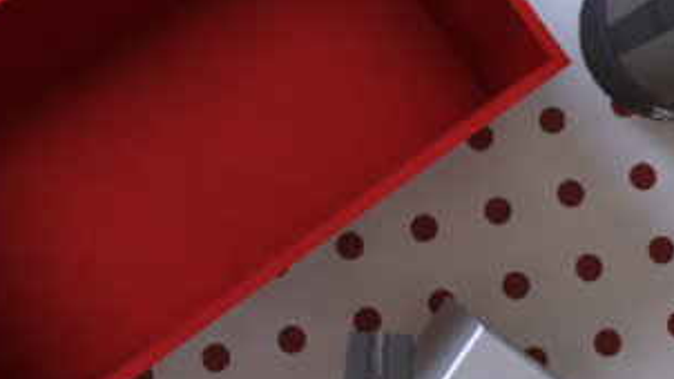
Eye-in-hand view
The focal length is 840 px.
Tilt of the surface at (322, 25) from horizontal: 0°
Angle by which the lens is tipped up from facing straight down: 1°
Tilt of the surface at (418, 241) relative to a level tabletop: 0°
